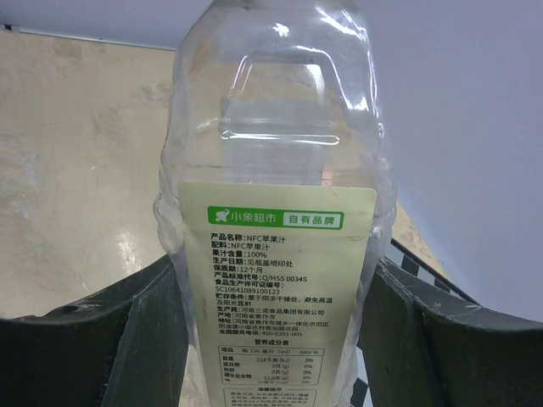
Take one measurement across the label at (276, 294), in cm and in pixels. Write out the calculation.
True span ≈ 5.0 cm
Opposite edges: (193, 294), (355, 294)
Apparent span = 355 - 193 = 162 px
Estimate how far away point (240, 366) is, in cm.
11.8
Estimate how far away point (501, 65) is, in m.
0.556
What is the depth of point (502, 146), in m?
0.572
